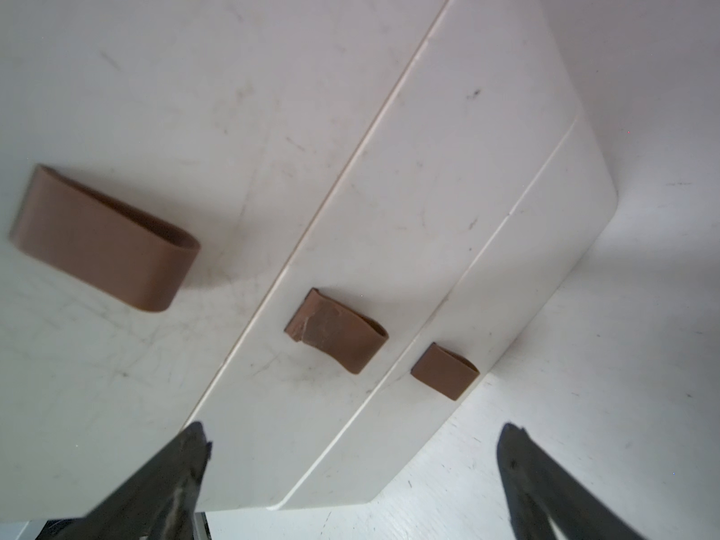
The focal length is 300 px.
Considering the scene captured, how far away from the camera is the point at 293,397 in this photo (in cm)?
13.0

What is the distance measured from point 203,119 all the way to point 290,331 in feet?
0.231

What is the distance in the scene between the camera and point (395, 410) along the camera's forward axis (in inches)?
6.68

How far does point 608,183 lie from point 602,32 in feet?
0.446

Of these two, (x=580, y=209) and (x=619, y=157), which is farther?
(x=619, y=157)

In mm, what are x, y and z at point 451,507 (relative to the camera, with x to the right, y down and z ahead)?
(53, 130, 181)

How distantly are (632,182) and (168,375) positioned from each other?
0.242m

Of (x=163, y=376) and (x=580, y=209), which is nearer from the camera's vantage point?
(x=163, y=376)

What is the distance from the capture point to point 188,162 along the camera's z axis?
7.4 centimetres

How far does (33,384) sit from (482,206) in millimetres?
160

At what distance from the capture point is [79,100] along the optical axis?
0.061m

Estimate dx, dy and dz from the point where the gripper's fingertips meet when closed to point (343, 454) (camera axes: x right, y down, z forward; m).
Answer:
(-0.006, 0.045, 0.072)

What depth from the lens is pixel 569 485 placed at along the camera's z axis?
0.073 m

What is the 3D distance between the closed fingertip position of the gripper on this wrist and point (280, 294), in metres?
0.050

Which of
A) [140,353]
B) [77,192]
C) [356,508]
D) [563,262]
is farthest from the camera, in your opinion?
[356,508]

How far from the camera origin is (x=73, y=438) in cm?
9.5

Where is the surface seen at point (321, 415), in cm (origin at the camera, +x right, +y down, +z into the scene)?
(-1.8, 6.5, 14.4)

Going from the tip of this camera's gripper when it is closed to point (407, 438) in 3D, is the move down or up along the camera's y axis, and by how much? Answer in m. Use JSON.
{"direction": "down", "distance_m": 0.047}

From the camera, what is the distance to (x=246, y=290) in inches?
3.89

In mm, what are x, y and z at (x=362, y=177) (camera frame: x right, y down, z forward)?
(1, -28, 98)

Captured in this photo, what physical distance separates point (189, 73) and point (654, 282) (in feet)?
0.682

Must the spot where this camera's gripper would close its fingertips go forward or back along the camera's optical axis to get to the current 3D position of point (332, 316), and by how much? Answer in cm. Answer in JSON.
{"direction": "forward", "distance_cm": 2.0}

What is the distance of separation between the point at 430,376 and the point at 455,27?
140 mm

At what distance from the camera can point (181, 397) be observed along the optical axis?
0.106 m

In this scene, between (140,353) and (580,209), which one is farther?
(580,209)

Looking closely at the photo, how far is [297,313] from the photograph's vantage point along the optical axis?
111mm

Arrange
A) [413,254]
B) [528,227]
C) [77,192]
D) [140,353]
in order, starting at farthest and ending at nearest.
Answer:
[528,227]
[413,254]
[140,353]
[77,192]
